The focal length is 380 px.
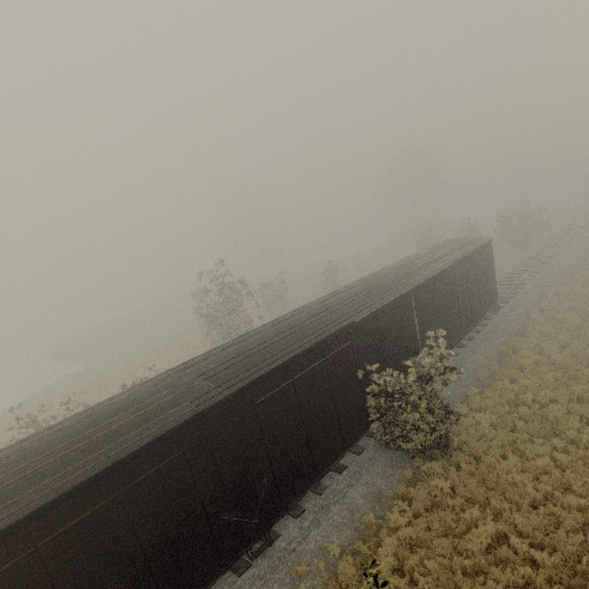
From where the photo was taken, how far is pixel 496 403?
14.8 meters

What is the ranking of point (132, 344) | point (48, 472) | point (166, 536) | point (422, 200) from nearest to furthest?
point (48, 472), point (166, 536), point (132, 344), point (422, 200)

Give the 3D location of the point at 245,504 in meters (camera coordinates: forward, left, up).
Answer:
(8.99, 1.14, -4.96)

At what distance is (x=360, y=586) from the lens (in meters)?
9.08

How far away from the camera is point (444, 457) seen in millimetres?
12178

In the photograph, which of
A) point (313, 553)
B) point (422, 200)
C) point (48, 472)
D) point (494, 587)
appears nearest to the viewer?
point (48, 472)

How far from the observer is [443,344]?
11.3 metres

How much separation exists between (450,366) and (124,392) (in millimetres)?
9544

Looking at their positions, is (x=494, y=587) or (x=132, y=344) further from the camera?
(x=132, y=344)

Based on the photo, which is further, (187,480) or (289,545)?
(289,545)

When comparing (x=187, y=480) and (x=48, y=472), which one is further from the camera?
(x=187, y=480)

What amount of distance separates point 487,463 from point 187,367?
30.6ft

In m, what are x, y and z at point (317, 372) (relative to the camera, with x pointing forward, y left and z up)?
(10.76, -0.66, -2.21)

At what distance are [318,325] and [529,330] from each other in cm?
1436

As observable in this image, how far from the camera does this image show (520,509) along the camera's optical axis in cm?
1004

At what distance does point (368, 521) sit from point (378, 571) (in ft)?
25.2

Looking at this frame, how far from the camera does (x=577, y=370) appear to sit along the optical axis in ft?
51.1
